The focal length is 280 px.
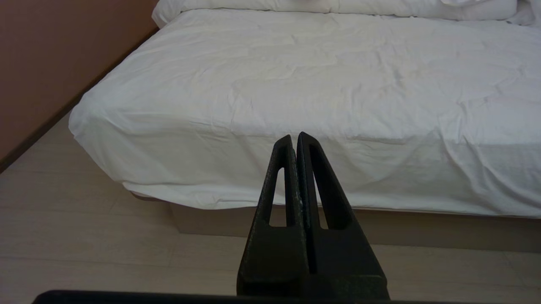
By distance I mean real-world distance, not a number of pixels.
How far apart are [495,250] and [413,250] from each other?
12.50 inches

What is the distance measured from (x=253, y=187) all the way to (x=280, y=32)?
654 millimetres

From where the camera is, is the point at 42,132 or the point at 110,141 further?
the point at 42,132

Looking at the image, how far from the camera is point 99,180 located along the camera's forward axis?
1218 mm

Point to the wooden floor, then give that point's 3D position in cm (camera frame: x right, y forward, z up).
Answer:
[85,236], at (-67.8, 102.3, -29.3)

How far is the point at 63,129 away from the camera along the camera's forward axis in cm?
145.8

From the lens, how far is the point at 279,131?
642 mm

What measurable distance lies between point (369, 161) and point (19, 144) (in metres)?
1.606

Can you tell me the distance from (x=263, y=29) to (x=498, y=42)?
3.113ft

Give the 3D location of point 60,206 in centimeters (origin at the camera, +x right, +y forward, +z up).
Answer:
(-84.1, 111.6, -19.8)

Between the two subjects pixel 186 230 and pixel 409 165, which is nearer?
pixel 409 165

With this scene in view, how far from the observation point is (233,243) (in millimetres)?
1014

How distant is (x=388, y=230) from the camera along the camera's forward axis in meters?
0.965

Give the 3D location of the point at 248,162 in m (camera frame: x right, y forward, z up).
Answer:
(-0.051, 0.696, -0.012)

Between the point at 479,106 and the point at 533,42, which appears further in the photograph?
the point at 533,42

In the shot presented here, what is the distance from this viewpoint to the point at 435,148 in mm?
642

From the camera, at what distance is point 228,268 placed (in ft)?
3.087

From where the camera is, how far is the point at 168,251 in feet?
3.225
